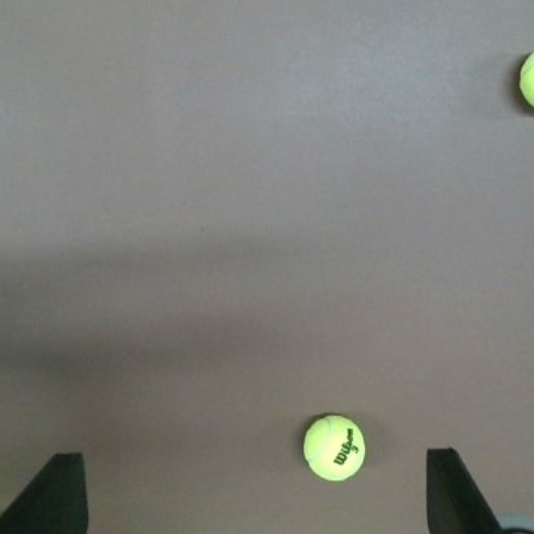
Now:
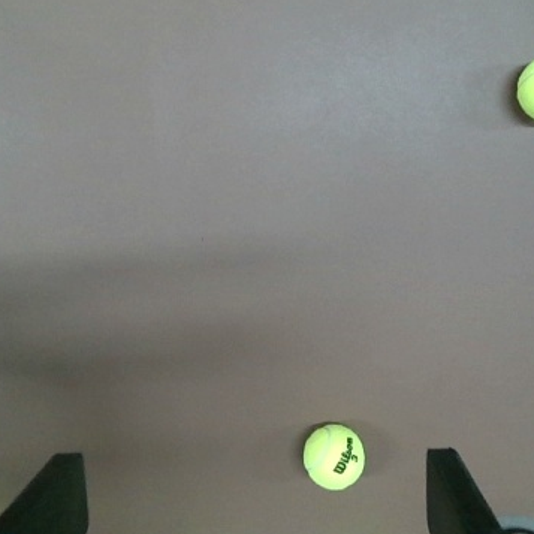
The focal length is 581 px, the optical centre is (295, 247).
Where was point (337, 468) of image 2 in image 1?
[337, 459]
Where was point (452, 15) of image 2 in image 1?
[455, 3]
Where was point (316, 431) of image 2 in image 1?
[316, 422]
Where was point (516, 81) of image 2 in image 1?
[519, 70]
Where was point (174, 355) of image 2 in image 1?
[174, 346]
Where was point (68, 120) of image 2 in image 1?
[66, 109]
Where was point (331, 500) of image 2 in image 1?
[331, 491]
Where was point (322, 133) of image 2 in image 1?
[323, 123]
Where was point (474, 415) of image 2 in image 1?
[475, 406]
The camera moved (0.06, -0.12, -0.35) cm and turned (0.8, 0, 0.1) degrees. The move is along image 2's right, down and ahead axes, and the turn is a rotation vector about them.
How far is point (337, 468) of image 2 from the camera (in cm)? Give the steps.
In image 1: (337, 459)
Lens distortion: small
Corrected for the turn = (337, 459) rotated by (-0.8, 0, -0.1) degrees = (338, 468)
Shift in x = 338 − 337 = 1 px, too small to triangulate
Depth by eye ≈ 61.6 cm
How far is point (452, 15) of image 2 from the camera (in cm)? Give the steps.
In image 1: (455, 3)
Lens distortion: small
Corrected for the turn = (455, 3) rotated by (-0.8, 0, -0.1) degrees = (454, 12)
Shift in y = 12 − 15 = -3 px, too small to triangulate
Depth by eye ≈ 60.3 cm
